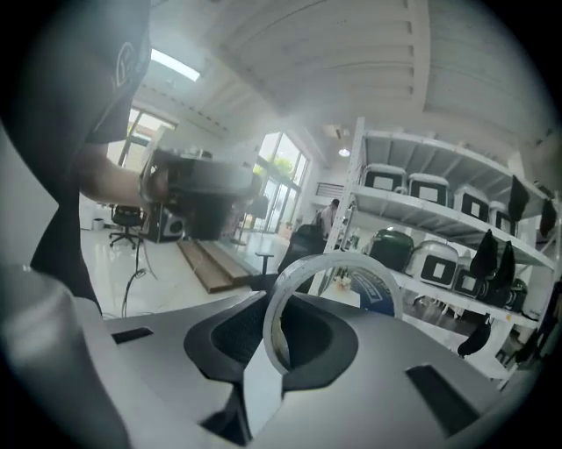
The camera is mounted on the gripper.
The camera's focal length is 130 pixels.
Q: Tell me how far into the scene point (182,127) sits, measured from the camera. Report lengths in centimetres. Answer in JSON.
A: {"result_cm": 208.2}
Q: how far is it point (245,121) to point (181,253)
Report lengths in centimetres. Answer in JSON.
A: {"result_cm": 288.7}
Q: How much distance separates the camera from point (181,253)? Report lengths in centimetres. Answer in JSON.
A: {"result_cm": 199.3}
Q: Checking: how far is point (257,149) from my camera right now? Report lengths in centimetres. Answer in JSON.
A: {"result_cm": 381.5}
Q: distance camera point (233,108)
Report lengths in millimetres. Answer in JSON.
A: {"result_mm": 1952}
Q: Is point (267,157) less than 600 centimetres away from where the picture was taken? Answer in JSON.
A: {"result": true}
